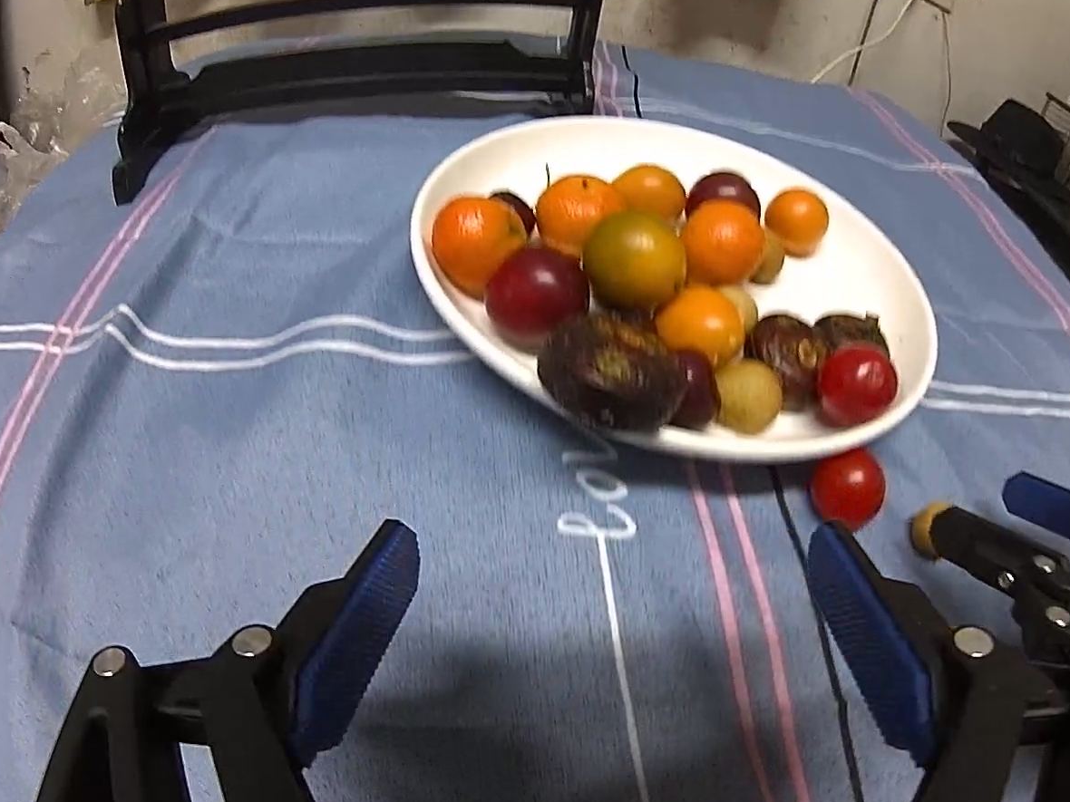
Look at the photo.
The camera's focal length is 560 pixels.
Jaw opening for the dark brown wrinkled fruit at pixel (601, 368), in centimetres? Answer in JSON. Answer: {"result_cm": 4.2}
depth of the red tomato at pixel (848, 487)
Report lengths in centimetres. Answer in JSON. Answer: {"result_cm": 18.2}
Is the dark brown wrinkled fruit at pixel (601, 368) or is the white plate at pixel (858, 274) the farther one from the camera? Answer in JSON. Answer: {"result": "white plate"}
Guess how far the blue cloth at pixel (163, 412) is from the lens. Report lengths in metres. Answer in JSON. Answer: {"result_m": 0.170}
